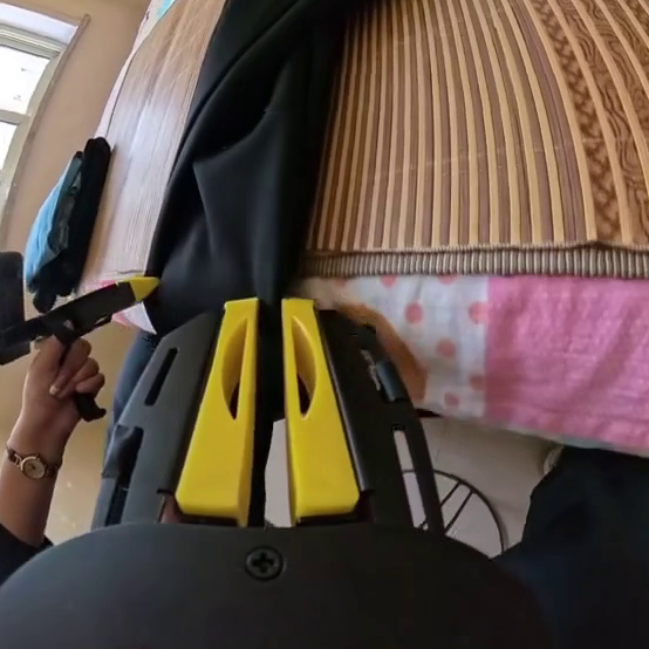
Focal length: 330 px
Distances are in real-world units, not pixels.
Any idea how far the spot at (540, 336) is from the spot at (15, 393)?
approximately 172.6 cm
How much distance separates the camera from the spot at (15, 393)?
approximately 101.7 cm
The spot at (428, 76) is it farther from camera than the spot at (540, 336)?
yep
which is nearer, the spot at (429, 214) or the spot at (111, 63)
the spot at (429, 214)
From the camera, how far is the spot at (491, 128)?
approximately 11.6 cm
